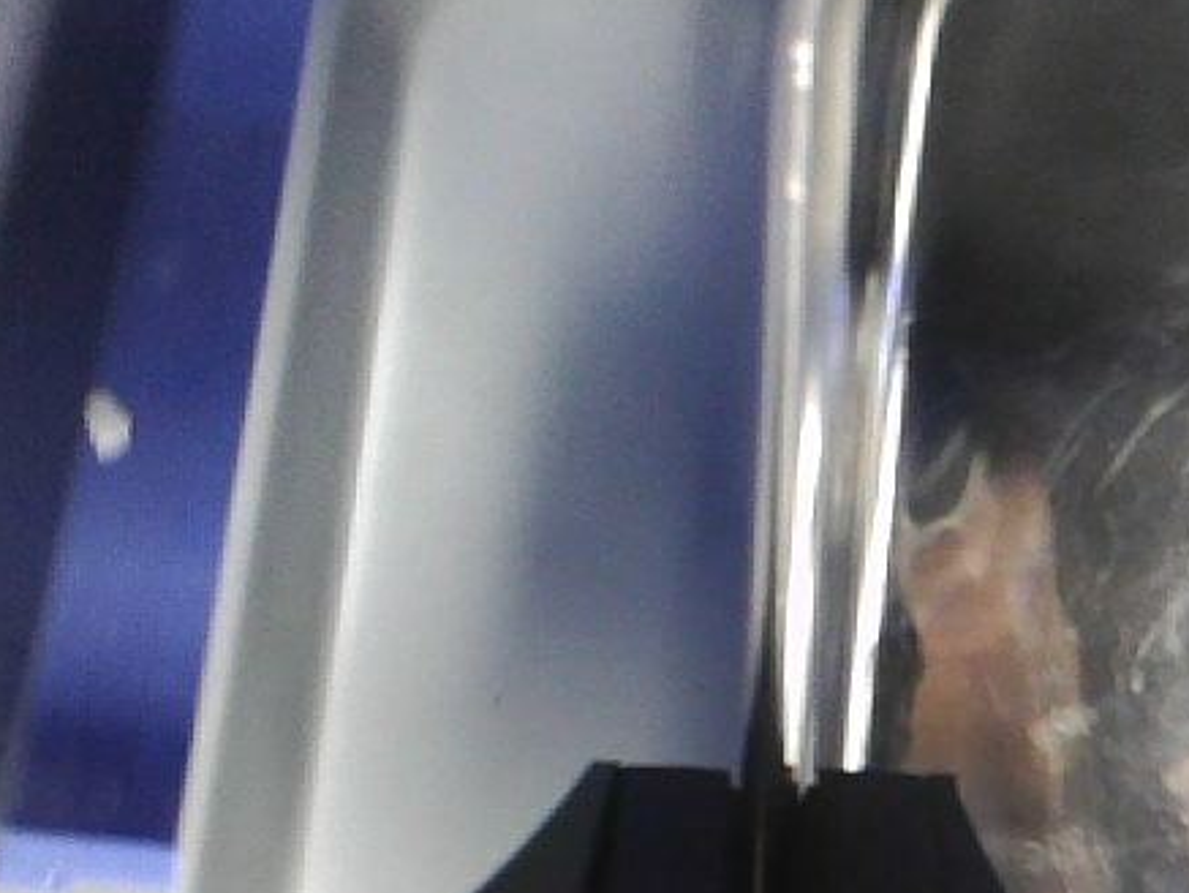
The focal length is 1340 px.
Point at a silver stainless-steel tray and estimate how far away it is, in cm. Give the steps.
Position in the image: (488, 543)
Opposite edges: (237, 498), (746, 569)
Span in the image = √((746 − 237)² + (569 − 498)²) = 514 px
Actual span ≈ 6.7 cm
Depth = focal length × actual span / span in the image = 1340 × 6.7 / 514 = 17.5 cm
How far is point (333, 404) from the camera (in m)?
0.191
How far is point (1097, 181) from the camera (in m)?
0.171
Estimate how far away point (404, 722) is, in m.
0.185
